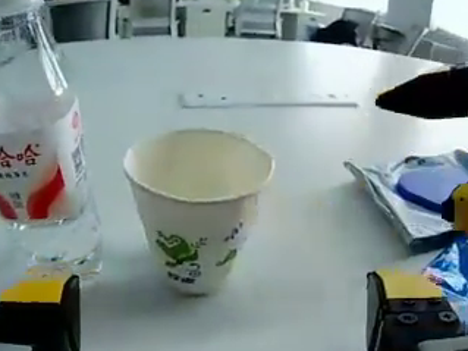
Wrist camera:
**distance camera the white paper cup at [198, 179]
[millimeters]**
approximately 181 millimeters

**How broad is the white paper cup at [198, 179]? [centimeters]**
approximately 6.2 centimeters

